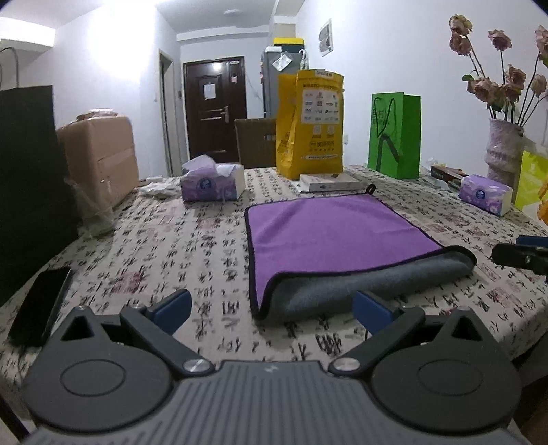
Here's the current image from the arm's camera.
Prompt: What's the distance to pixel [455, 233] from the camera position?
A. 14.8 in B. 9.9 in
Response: A. 14.8 in

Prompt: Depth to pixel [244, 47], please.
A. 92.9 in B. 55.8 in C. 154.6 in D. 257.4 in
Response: C. 154.6 in

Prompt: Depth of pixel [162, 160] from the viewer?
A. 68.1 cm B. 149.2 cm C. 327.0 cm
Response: C. 327.0 cm

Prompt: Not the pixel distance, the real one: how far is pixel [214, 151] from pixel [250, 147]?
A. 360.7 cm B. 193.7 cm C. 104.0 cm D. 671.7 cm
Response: A. 360.7 cm

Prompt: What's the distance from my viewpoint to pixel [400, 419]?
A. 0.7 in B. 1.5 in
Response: B. 1.5 in

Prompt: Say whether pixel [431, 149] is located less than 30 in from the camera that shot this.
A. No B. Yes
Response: A. No

